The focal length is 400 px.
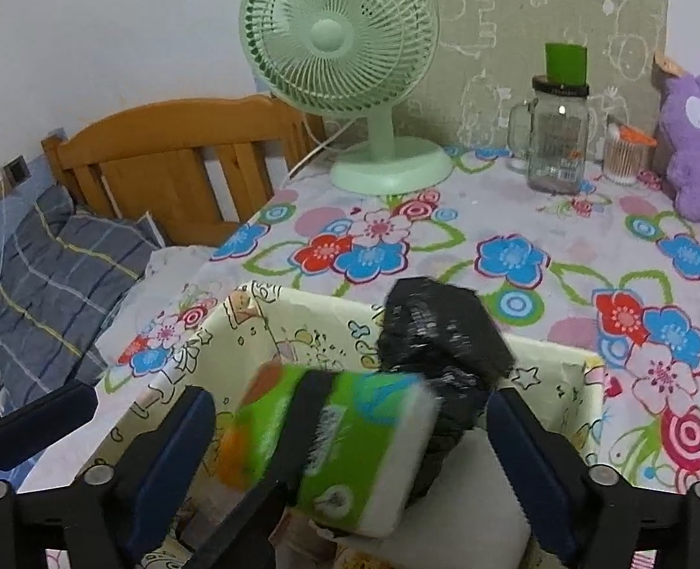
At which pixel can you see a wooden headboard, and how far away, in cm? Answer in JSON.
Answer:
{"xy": [171, 152], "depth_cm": 79.3}

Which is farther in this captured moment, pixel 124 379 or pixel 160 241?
pixel 160 241

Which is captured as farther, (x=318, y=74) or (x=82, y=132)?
(x=82, y=132)

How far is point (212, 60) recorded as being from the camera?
648 millimetres

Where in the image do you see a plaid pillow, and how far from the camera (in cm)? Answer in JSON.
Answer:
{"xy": [67, 283], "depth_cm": 75.9}

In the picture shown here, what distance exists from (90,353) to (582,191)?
0.93 metres

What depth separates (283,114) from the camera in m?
0.63

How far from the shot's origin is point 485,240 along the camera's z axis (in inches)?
15.65

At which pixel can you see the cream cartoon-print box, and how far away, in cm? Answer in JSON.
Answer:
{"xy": [236, 333], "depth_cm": 22.1}

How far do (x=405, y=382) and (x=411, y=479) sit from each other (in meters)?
0.03

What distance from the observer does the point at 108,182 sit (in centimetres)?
95.4

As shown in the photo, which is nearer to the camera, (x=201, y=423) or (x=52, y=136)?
(x=201, y=423)

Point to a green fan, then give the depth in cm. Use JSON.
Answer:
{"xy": [346, 55], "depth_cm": 35.9}

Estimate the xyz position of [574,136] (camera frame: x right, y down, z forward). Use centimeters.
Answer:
(26.7, -17.7, 40.0)

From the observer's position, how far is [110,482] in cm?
6.5

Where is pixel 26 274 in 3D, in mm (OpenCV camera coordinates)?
(-835, -26, 785)

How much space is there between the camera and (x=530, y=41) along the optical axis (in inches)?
18.01

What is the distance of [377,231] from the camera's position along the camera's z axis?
439 millimetres

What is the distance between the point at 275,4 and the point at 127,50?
58.8 cm

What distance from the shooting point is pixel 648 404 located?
218 millimetres

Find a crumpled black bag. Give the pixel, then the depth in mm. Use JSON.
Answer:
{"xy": [437, 333], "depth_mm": 145}

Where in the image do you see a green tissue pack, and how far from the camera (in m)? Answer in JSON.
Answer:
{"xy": [353, 445], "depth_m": 0.117}

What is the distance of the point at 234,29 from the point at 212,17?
0.06 meters
